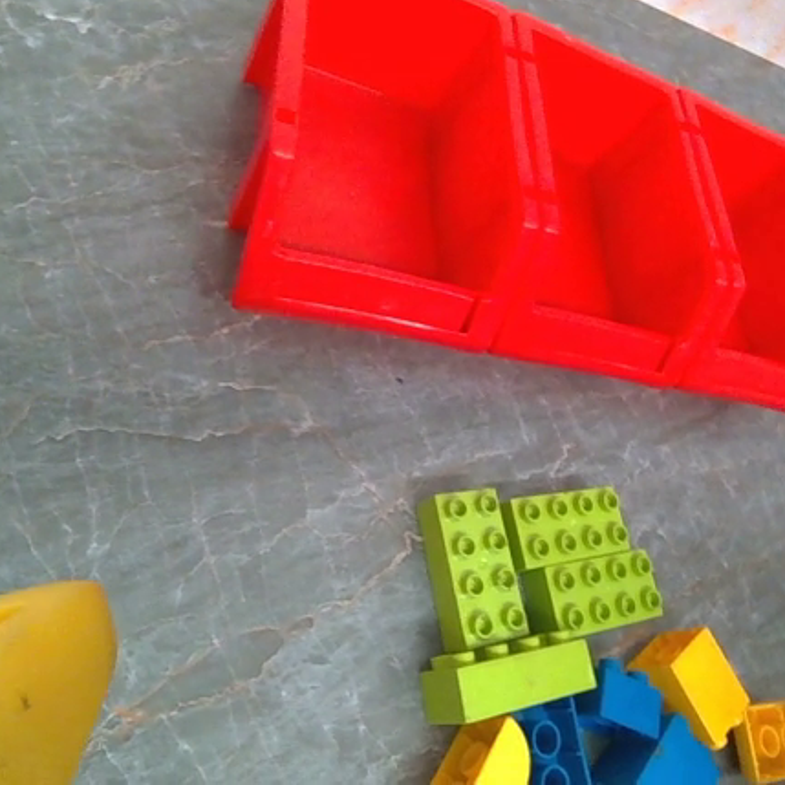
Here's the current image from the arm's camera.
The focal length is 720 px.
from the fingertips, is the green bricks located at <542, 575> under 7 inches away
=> no
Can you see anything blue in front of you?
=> Yes, some blue bricks.
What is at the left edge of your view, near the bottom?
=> It is a smooth yellow object with a rounded tip, only partly in view.
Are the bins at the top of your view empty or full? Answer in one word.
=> Empty
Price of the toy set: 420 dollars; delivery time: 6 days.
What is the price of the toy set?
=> The toy set costs 420 dollars.
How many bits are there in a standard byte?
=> Eight bits
